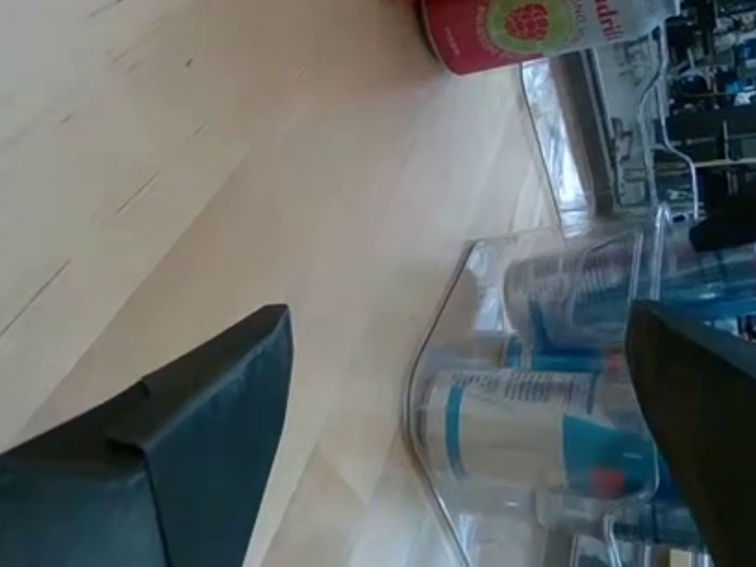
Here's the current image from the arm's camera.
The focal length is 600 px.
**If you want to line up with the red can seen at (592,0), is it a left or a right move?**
Right, I think.

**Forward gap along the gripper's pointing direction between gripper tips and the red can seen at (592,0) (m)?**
0.202 m or so.

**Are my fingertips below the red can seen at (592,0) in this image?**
Yes.

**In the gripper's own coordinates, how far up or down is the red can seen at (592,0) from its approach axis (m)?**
I'd say 0.057 m up.

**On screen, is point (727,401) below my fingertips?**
Yes.

